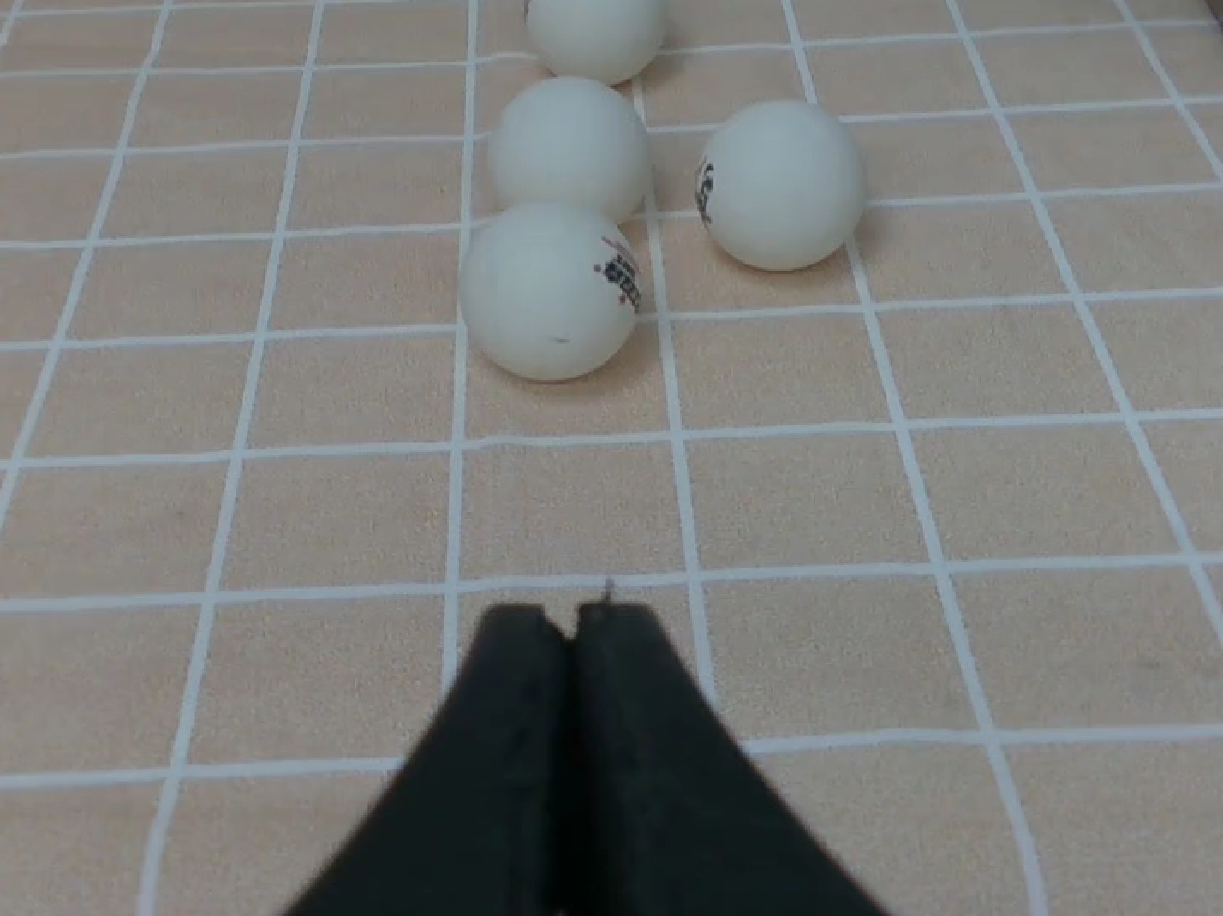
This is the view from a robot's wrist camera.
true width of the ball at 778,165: 4cm
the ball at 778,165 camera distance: 35cm
